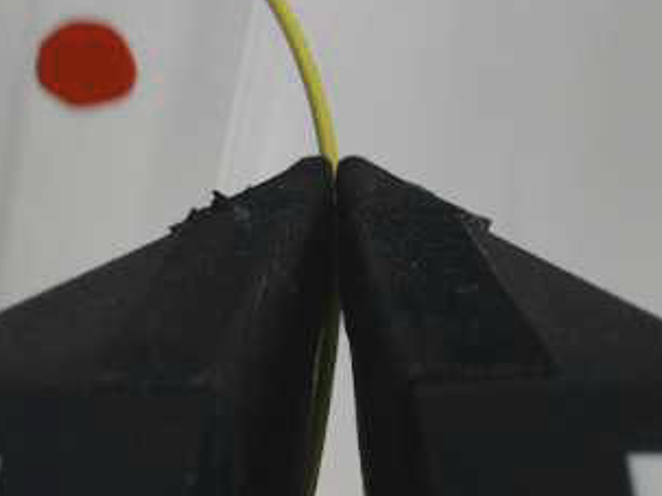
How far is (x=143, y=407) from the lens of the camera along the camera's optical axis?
2.92 inches

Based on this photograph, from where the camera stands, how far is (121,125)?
9.05 inches

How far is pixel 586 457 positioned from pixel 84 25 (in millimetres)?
171

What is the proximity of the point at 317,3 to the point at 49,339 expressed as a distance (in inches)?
6.85

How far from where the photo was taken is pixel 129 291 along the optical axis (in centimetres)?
9.8

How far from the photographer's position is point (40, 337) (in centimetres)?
8.7

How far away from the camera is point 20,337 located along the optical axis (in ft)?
0.284

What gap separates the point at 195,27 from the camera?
0.753 feet

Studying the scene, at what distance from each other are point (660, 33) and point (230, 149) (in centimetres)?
8.4

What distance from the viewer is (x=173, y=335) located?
0.087 metres

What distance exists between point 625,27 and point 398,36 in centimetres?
4.2

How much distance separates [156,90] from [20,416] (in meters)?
0.160

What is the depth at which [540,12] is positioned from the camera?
0.834 ft

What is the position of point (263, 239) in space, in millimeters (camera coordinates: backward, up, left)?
(-117, 1, 6)

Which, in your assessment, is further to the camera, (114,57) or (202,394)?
(114,57)

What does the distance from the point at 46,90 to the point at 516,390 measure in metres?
0.165

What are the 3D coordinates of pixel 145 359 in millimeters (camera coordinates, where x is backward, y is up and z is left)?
(-81, -6, 11)

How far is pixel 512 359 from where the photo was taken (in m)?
0.085

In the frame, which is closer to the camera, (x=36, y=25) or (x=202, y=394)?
(x=202, y=394)

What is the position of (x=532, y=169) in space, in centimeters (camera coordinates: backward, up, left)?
(-25.5, 1.4, -3.7)
